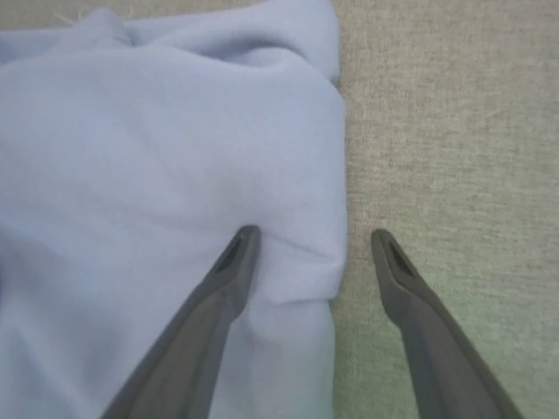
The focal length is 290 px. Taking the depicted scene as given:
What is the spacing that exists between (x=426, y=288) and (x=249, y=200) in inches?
2.43

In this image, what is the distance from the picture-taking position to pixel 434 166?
95 millimetres

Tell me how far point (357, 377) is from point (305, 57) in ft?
0.368

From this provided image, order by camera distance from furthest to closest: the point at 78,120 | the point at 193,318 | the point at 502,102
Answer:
the point at 78,120 > the point at 502,102 > the point at 193,318

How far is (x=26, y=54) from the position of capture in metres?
0.143

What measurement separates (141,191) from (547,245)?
14.3cm

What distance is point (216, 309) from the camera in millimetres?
73

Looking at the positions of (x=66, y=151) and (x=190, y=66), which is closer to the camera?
(x=190, y=66)

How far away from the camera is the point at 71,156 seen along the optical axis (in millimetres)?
120

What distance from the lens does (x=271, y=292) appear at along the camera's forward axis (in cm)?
9.9

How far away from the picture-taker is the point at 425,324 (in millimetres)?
66

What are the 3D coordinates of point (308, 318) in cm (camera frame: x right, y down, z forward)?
(1.0, 3.7, 9.6)

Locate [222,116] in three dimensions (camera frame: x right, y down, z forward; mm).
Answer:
(-19, -31, 98)

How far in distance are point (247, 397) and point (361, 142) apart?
0.332 ft

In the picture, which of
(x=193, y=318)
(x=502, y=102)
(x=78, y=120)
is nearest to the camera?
(x=193, y=318)

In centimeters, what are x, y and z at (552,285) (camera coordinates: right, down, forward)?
(8.8, 2.5, 8.4)

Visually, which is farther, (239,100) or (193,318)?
(239,100)

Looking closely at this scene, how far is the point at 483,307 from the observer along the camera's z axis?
0.292 ft

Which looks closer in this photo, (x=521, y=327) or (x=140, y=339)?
(x=521, y=327)

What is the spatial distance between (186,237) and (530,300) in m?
0.122

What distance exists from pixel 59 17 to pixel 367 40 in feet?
0.561

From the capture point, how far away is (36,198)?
5.10 inches

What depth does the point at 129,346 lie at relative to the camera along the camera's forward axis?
117mm
